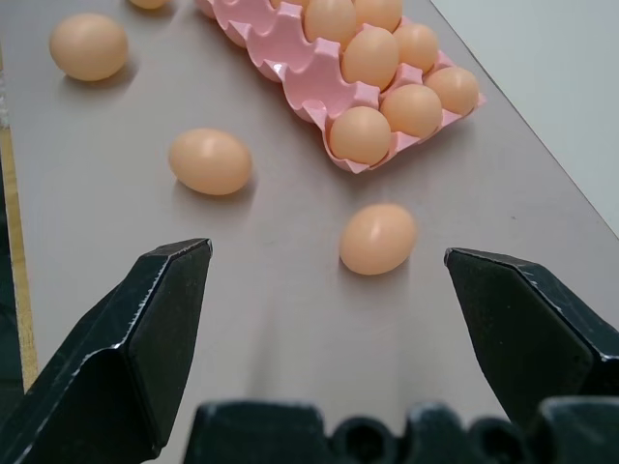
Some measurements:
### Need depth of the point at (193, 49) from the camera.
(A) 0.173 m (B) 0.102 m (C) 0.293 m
(C) 0.293 m

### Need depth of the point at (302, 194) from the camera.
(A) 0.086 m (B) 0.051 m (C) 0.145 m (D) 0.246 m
(D) 0.246 m

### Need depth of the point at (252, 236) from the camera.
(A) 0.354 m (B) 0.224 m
(B) 0.224 m

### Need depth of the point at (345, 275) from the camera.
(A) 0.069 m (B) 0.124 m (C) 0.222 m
(C) 0.222 m

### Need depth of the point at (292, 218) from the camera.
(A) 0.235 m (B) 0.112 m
(A) 0.235 m

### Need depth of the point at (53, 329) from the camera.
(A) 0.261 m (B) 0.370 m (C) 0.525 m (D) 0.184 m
(D) 0.184 m

